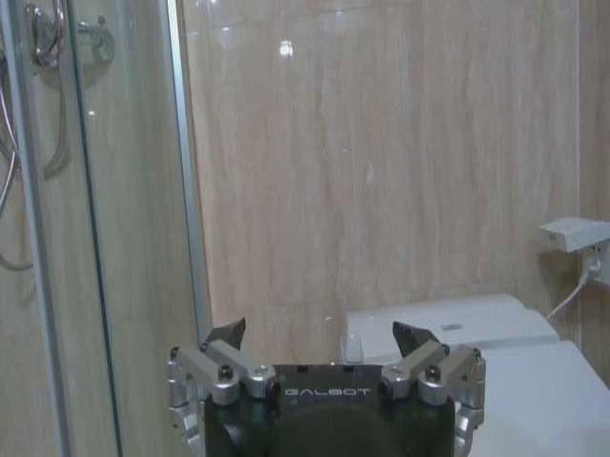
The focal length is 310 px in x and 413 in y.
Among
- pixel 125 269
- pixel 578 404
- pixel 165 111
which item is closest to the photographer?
pixel 578 404

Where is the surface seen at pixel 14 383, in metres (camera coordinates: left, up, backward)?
(0.847, -0.326, -0.900)

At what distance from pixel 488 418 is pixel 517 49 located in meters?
0.75

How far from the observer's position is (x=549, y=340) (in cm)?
58.5

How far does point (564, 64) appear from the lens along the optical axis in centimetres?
83.6

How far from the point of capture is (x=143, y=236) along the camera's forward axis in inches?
26.04

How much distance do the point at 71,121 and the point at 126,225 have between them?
168 mm

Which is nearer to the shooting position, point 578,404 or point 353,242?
point 578,404

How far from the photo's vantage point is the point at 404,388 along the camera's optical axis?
137 mm

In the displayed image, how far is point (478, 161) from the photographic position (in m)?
0.86

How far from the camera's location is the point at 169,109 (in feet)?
2.68

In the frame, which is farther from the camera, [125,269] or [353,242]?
[353,242]

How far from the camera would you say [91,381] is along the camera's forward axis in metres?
0.48

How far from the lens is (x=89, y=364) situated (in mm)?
482

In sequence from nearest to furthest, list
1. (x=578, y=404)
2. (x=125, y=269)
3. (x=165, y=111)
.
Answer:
(x=578, y=404)
(x=125, y=269)
(x=165, y=111)

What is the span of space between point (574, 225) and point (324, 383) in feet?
2.97

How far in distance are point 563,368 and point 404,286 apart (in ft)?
1.28

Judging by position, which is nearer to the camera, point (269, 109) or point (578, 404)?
point (578, 404)

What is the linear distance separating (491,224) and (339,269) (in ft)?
1.44

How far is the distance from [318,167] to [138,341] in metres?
0.54

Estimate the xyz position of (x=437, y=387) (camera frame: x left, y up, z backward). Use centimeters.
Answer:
(-5.7, -5.1, -13.5)

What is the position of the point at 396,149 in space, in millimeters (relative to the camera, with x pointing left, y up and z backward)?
(-246, 175, -858)

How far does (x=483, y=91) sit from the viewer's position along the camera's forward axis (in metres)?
0.85
